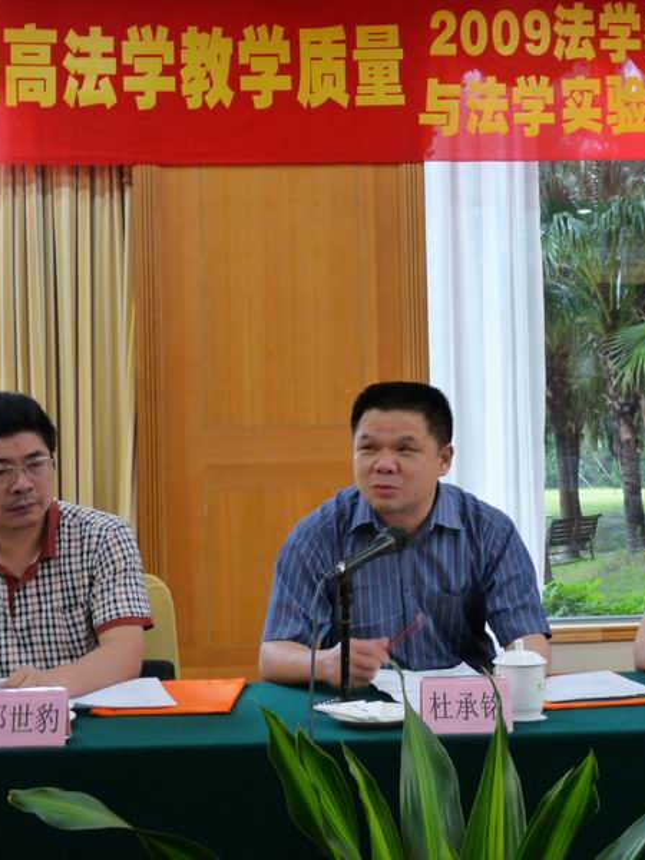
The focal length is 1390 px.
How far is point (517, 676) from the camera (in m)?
2.240
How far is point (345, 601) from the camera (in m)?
2.420
